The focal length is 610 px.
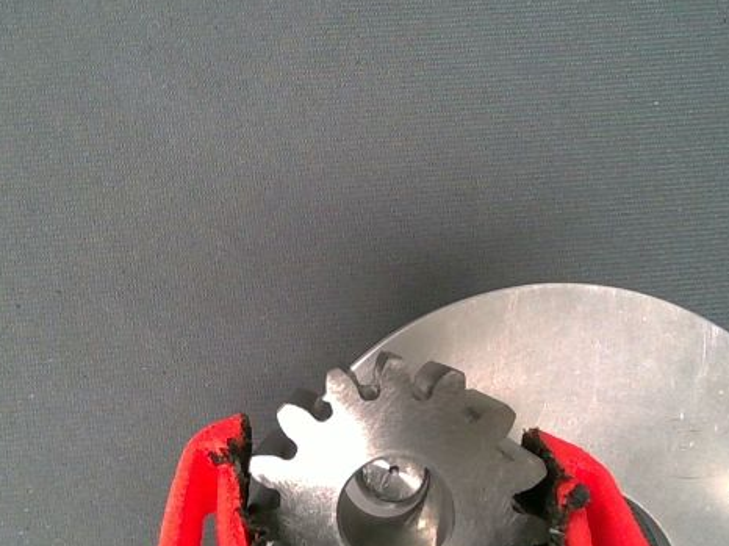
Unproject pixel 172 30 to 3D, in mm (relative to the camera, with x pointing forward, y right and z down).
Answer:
(138, -44, -56)

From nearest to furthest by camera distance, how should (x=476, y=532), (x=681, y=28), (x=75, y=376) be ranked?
(x=476, y=532)
(x=75, y=376)
(x=681, y=28)

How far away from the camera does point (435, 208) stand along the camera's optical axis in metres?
0.141

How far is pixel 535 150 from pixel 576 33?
0.030 meters

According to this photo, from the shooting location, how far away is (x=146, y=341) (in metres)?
0.132

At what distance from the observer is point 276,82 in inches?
5.51

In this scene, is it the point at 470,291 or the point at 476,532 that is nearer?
the point at 476,532

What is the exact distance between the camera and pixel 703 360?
5.27 inches

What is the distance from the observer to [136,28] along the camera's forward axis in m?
0.138

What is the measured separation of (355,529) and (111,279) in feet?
0.272

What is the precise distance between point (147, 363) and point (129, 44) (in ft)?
0.239

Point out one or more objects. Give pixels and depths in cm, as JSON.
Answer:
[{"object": "gear", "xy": [399, 515], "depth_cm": 8.6}, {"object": "pin", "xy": [393, 474], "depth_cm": 8.9}]

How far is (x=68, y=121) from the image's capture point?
13.4cm

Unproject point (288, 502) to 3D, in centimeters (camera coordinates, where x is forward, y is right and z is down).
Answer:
(7.7, -1.0, 3.0)

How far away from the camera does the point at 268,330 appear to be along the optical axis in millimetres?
135

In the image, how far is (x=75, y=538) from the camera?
12.7cm

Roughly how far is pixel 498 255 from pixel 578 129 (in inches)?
1.40

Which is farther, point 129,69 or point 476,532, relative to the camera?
point 129,69
